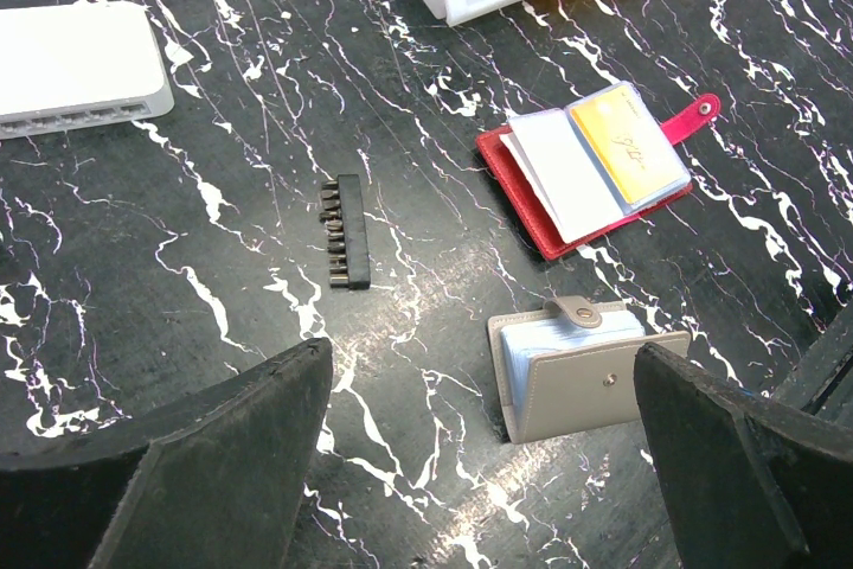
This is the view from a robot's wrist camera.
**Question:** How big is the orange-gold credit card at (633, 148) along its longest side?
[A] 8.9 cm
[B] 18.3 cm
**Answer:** [A] 8.9 cm

